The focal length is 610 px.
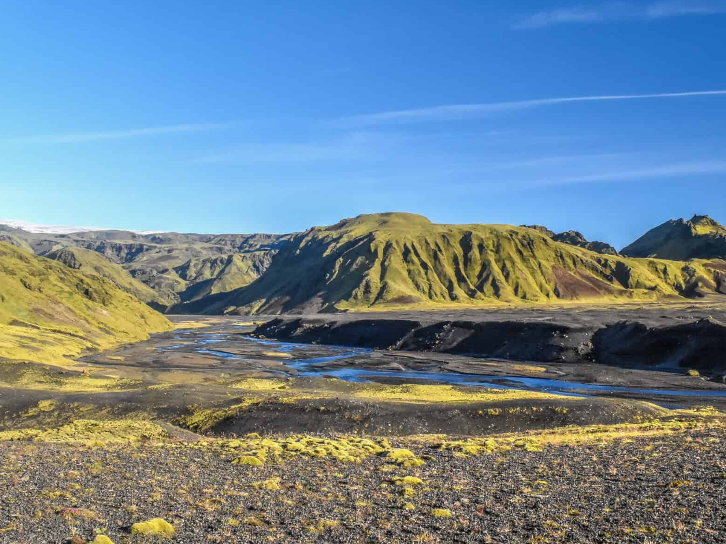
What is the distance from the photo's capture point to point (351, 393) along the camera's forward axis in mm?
79719

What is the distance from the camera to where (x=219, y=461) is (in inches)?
1444

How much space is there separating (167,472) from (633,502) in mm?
23136

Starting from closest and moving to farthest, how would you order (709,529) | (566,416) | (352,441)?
(709,529) → (352,441) → (566,416)

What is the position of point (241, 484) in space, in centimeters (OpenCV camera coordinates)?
(-581, 1044, 3031)

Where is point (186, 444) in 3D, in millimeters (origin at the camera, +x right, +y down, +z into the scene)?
(-11932, 11905, 42787)

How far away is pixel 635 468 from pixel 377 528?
16439 mm

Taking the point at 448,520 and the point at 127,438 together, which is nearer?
the point at 448,520

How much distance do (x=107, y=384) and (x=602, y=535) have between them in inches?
2923

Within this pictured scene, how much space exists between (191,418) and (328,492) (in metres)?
34.7

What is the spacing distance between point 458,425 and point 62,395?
4152cm

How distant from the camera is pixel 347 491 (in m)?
29.0

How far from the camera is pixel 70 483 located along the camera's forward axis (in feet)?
98.3

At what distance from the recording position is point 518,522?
23.2 metres

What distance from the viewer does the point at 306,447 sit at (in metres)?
40.9

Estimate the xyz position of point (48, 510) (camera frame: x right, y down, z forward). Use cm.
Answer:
(-1245, 960, 2543)

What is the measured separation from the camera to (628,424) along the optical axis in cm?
5457

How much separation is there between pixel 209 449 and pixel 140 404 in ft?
90.3

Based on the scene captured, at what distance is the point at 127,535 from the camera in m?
22.6

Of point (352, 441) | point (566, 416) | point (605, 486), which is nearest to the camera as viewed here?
point (605, 486)

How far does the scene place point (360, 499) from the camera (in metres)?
27.5

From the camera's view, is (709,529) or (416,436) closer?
(709,529)

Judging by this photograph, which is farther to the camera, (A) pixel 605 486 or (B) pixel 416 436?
(B) pixel 416 436
